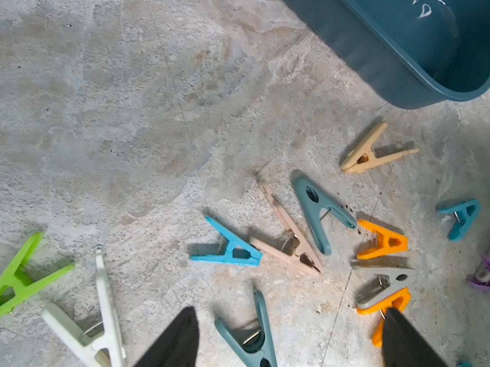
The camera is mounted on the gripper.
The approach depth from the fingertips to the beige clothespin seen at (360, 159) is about 6 in.
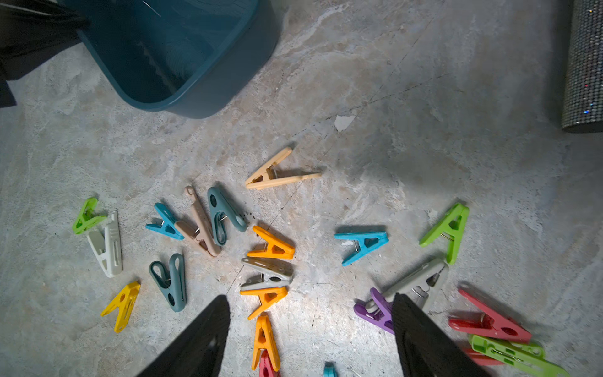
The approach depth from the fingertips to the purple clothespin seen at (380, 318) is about 2 in.
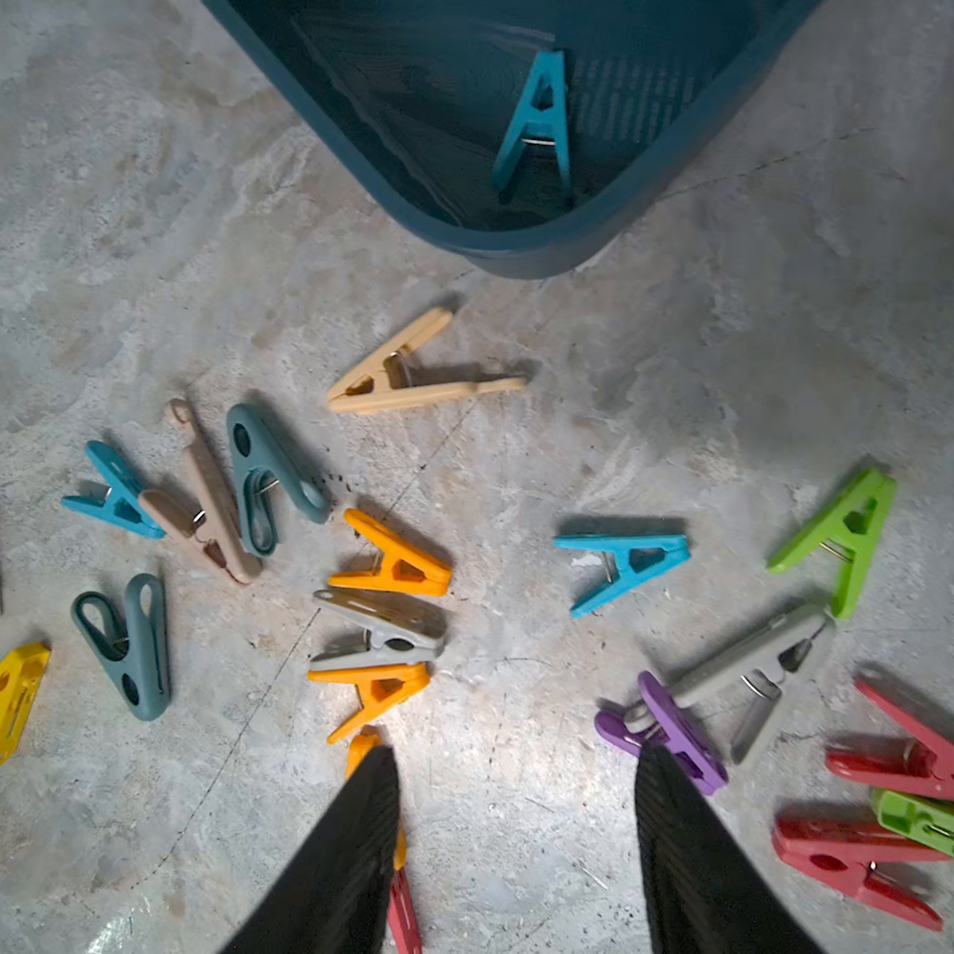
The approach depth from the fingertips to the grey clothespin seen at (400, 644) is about 4 in.
